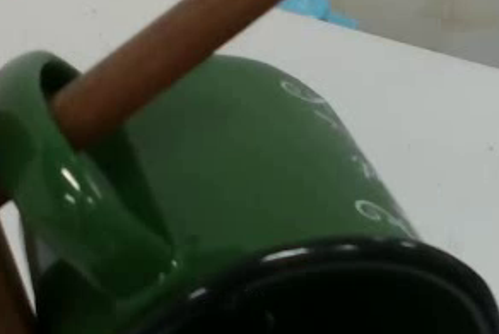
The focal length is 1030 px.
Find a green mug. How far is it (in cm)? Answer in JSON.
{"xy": [224, 256], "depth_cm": 16.6}
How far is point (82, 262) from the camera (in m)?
0.165
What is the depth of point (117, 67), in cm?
16.4
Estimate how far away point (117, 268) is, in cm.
16.5
